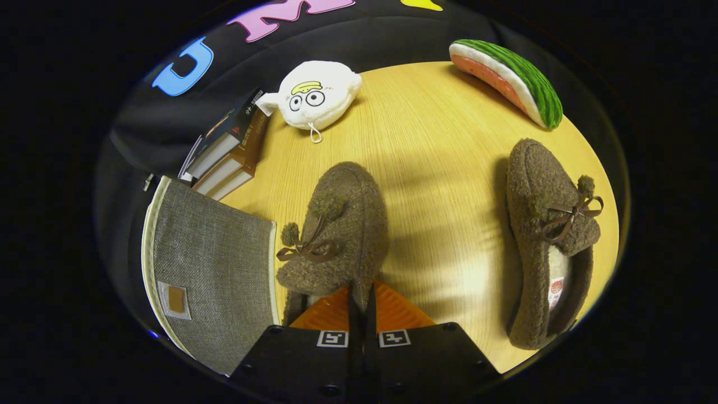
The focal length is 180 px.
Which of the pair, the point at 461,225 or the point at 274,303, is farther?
the point at 274,303

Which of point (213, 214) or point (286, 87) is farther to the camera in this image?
point (286, 87)

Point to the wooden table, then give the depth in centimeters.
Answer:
[442,146], 21.3 centimeters

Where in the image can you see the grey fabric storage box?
(207, 264)

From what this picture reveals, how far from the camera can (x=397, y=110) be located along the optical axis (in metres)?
0.27

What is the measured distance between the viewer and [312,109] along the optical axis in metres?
0.24

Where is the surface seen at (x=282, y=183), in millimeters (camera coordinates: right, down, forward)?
(-136, -49, 285)

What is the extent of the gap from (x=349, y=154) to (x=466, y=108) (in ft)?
0.71

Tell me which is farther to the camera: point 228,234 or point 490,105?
point 490,105

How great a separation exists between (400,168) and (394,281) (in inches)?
6.05

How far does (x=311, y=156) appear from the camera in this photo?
0.29 m

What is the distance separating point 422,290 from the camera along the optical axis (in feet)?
0.53

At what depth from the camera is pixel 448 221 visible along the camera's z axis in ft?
0.59

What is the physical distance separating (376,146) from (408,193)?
0.325ft

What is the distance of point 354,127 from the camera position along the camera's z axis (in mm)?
281

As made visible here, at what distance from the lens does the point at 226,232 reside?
0.16 m

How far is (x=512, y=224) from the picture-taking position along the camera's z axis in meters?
0.13

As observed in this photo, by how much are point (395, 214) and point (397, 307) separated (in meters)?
0.12

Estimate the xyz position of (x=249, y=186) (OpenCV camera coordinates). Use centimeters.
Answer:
(-23.2, -5.4, 31.9)
